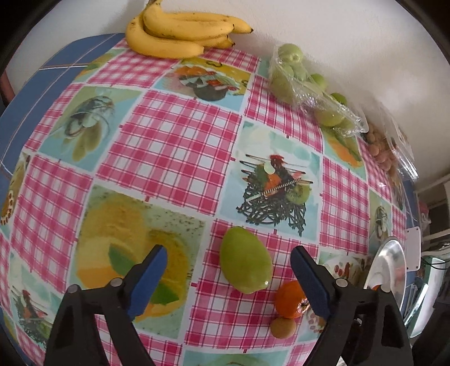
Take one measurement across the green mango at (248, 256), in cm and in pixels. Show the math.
Real span ≈ 3.9 cm
Opposite edges: (224, 278), (263, 244)
Span in pixels = √((263 - 224)² + (278 - 244)²) = 52 px
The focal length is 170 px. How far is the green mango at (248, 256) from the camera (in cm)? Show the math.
Depth = focal length × real span / span in pixels = 170 × 3.9 / 52 = 12.8 cm
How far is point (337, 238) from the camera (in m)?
0.19
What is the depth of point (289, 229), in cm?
17.1
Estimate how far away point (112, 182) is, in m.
0.14
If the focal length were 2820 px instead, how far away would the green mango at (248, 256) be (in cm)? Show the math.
Depth = focal length × real span / span in pixels = 2820 × 3.9 / 52 = 211.5 cm
